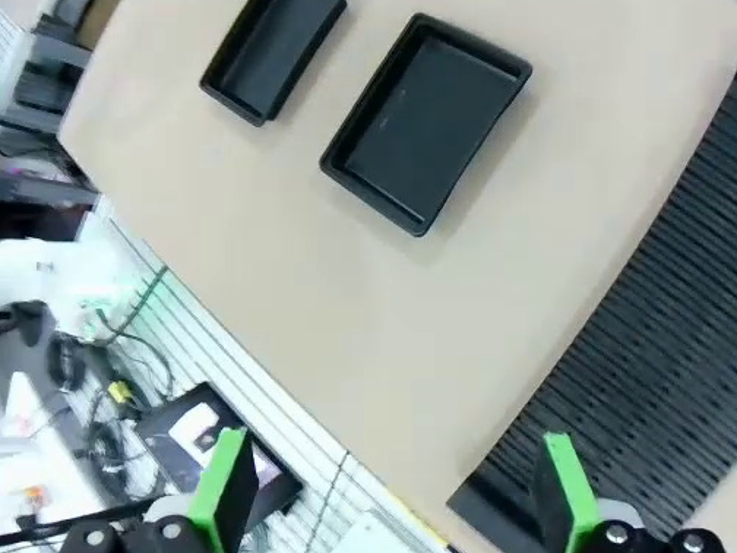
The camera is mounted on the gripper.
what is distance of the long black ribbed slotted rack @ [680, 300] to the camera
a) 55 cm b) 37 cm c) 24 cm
b
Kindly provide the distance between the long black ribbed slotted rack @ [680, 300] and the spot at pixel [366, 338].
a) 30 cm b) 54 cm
a
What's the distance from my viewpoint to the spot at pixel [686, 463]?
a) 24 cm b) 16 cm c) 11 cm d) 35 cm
d
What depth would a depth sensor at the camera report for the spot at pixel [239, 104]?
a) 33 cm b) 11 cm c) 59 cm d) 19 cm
c
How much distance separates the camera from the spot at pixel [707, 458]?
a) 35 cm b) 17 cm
a
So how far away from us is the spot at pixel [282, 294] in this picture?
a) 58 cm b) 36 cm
a
